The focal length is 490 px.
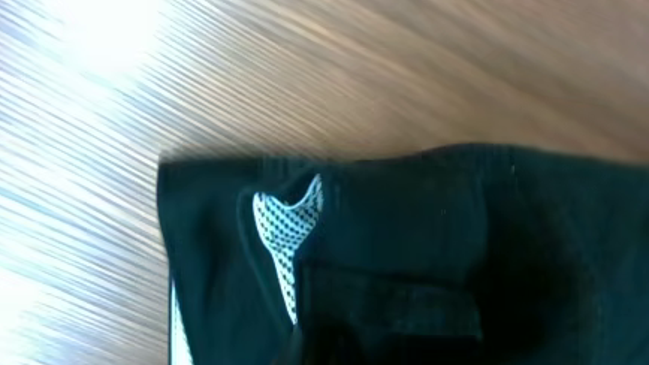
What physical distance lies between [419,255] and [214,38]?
12.5 cm

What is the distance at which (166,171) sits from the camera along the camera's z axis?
19.4 cm

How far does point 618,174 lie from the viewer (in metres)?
0.221

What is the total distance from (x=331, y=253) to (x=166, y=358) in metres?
0.083

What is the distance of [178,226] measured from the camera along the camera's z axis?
197 mm

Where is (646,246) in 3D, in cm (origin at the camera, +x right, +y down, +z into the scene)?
(15.5, 3.0, 23.1)

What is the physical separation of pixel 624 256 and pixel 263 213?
0.566 ft

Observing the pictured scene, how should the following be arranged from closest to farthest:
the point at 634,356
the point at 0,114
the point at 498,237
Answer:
the point at 0,114 → the point at 498,237 → the point at 634,356

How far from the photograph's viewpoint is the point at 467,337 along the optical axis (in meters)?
0.226

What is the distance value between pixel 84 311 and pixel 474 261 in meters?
0.169

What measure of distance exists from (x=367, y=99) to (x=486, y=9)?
0.063 m

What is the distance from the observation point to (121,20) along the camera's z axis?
18.3 cm

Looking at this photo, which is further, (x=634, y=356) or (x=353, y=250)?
(x=634, y=356)

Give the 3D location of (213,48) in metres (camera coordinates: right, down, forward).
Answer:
(-0.044, -0.052, 0.189)

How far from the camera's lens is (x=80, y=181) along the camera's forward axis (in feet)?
0.624

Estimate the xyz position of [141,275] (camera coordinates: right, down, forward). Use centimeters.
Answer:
(-7.5, 3.8, 20.0)

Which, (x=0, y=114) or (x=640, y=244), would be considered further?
(x=640, y=244)

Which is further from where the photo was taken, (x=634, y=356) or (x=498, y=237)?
(x=634, y=356)

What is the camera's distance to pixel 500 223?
0.219m

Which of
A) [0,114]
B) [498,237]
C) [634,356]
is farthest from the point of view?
[634,356]

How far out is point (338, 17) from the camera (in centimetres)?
19.3

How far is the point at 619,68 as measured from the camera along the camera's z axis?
21.2 cm

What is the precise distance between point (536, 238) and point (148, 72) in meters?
0.182
